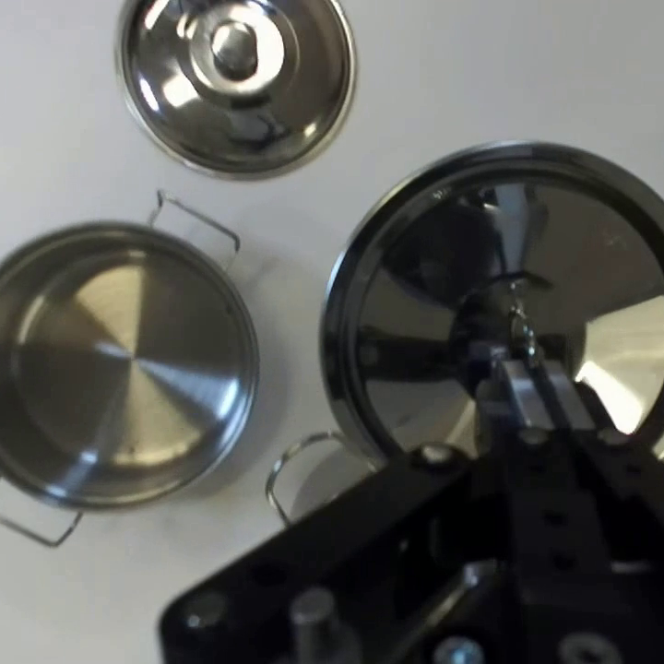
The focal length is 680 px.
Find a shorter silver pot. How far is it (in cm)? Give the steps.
Pixel: (109, 369)
Opposite edges: (59, 230), (149, 500)
Span in the image = sqrt((149 - 59)**2 + (500 - 230)**2) = 285 px
True span ~ 9.9 cm
Depth = focal length * true span / span in the image = 680 * 9.9 / 285 = 23.6 cm
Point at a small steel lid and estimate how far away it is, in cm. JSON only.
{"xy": [419, 294], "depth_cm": 17.2}
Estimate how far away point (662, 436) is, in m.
0.18
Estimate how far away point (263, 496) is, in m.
0.28
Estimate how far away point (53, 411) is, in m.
0.25
